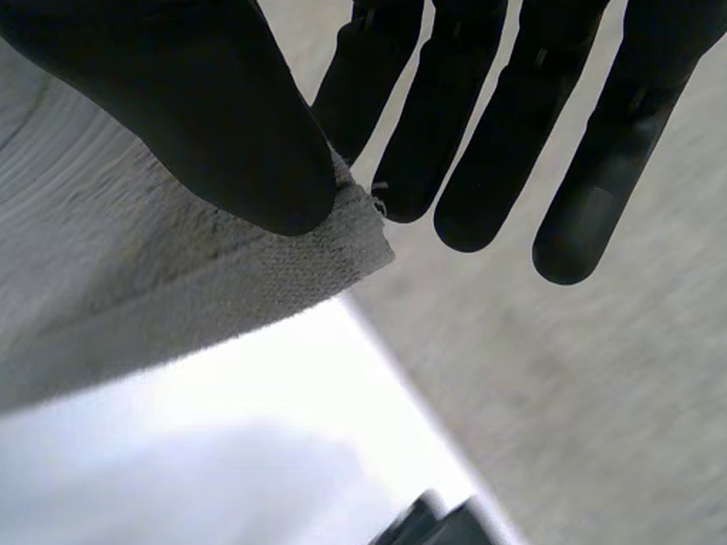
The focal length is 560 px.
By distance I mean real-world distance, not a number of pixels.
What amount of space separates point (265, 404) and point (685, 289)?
44.6cm

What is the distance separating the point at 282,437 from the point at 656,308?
41.4cm

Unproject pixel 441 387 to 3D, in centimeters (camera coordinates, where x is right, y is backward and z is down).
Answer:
(10.0, -70.8, 14.6)

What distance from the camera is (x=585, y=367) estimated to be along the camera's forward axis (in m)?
0.63

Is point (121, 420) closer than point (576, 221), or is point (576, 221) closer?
point (576, 221)

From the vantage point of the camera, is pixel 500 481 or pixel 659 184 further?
pixel 500 481

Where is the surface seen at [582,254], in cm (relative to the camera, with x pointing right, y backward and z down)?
(4.6, -11.4, -0.4)

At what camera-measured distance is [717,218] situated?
0.56m

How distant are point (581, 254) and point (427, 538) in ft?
0.96

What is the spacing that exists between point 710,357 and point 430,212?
0.35 meters

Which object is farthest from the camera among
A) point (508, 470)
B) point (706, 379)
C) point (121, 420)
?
point (508, 470)

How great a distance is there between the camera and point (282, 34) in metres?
0.76

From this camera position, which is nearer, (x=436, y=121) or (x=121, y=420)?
(x=436, y=121)

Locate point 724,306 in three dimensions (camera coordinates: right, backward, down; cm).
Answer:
(37.7, -56.1, 3.6)

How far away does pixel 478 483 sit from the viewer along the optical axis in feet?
2.27

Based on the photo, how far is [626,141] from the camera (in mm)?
113

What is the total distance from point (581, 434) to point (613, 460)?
0.04 metres

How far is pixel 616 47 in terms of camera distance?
0.58m

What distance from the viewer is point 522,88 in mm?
125

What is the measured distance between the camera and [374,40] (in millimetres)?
129

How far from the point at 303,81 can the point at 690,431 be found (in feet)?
2.07

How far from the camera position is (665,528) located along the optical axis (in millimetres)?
607

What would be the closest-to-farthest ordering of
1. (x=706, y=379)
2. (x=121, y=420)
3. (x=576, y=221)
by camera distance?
1. (x=576, y=221)
2. (x=121, y=420)
3. (x=706, y=379)
